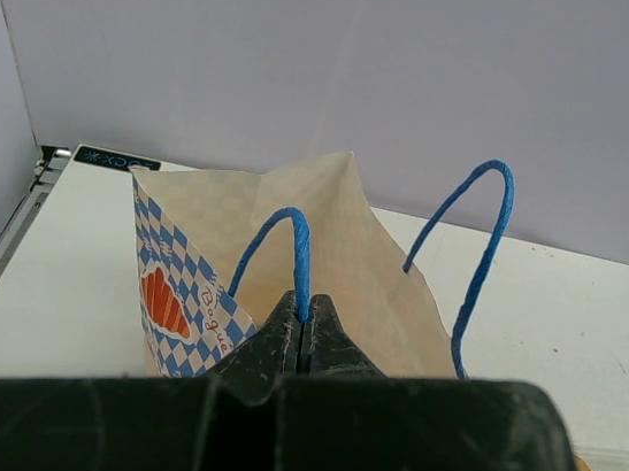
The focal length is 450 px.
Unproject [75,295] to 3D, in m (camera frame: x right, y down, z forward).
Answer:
(-0.262, 0.066, 0.495)

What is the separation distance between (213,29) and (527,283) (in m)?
0.581

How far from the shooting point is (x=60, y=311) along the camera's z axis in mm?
479

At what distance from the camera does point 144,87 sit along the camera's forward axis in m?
0.587

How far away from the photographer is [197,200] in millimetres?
294

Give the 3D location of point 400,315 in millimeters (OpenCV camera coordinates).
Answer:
(55, 51, 283)

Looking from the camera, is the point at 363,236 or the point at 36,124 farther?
the point at 36,124

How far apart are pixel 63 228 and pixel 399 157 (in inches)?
17.89

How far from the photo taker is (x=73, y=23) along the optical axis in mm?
528

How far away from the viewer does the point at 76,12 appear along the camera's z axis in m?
0.518

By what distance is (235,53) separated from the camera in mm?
555

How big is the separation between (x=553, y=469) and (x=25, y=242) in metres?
0.606

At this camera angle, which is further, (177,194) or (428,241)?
(428,241)

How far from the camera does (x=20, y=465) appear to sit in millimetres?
31

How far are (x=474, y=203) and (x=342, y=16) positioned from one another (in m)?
0.362

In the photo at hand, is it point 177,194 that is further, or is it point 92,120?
point 92,120

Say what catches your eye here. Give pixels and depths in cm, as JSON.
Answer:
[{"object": "paper bag", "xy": [352, 262], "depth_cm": 32.1}]

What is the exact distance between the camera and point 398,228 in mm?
706
